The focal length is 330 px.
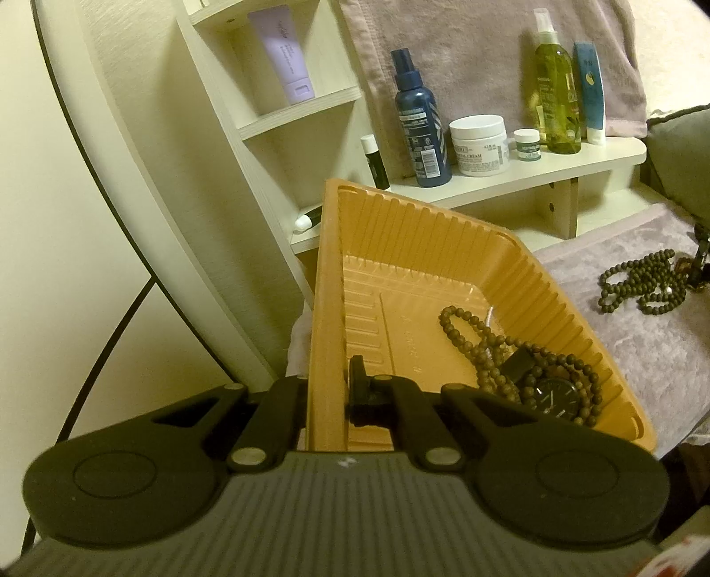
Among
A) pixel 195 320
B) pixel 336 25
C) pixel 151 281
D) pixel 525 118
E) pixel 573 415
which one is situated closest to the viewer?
pixel 573 415

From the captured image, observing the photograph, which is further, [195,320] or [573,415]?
[195,320]

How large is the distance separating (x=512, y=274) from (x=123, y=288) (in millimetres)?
442

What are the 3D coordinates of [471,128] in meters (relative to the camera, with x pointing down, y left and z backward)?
(-0.158, -0.128, -0.294)

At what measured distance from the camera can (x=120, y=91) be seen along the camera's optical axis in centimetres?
29.4

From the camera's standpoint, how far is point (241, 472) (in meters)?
0.05

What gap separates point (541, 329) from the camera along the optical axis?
0.24 meters

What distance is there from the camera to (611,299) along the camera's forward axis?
0.809 feet

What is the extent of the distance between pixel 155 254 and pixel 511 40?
52.5 centimetres

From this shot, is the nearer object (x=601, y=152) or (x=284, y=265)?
(x=601, y=152)

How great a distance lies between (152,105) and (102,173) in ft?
0.35

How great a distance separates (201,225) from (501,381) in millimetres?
407

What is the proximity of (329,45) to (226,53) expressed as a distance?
111mm

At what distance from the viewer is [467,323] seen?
272 mm

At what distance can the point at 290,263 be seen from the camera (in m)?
0.35

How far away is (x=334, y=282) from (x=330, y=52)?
11.44 inches

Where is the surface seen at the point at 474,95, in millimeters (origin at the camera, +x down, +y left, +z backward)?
(-212, -145, -312)

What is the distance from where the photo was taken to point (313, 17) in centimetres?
27.2

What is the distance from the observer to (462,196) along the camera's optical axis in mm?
307

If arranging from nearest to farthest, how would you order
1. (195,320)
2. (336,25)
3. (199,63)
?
(199,63), (336,25), (195,320)

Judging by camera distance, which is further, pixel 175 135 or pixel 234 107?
pixel 175 135

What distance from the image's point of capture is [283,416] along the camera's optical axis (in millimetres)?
76

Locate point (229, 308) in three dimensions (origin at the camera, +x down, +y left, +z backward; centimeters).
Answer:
(3.9, 17.7, -47.7)
